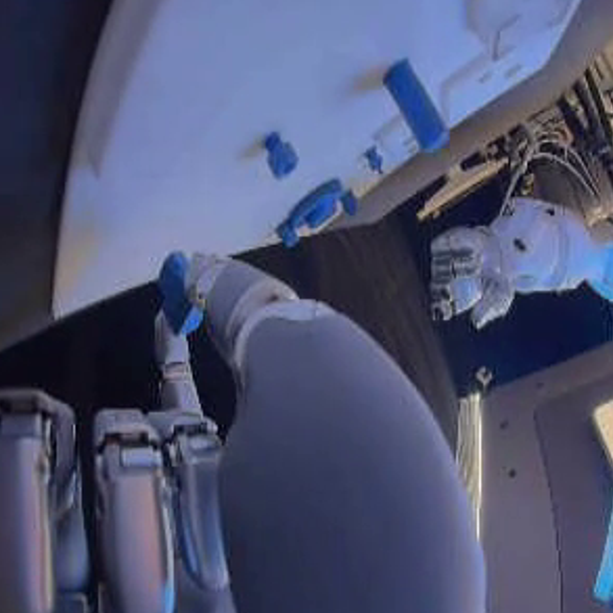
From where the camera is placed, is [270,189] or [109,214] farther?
[270,189]

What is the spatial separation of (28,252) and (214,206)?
111 millimetres

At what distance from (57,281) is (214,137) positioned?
0.337 ft

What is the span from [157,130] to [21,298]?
0.110m

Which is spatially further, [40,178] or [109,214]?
[109,214]

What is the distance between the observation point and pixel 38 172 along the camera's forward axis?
0.067 metres

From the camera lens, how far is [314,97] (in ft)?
0.385

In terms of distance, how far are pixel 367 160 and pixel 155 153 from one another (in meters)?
0.236

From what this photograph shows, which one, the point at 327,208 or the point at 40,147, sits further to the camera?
the point at 327,208

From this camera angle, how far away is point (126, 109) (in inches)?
2.45

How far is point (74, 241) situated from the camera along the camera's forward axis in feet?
0.333

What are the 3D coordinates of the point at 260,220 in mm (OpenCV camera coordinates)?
(-40, -63, 255)

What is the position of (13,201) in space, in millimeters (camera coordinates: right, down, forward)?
(-100, -38, 64)

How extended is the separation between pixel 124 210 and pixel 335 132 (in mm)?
124

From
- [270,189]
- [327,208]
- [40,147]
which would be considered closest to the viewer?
[40,147]

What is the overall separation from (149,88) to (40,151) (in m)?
0.044

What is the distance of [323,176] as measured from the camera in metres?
0.258

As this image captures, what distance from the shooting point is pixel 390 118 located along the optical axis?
8.56 inches

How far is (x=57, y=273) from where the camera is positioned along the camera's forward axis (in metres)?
0.108

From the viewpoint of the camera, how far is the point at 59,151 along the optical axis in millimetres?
69

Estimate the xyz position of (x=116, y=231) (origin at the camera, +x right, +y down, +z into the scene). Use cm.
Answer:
(-9.2, -3.5, 12.0)

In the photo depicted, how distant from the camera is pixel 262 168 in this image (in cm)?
14.7

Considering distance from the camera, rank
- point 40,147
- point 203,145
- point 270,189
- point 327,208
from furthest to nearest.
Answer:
point 327,208, point 270,189, point 203,145, point 40,147
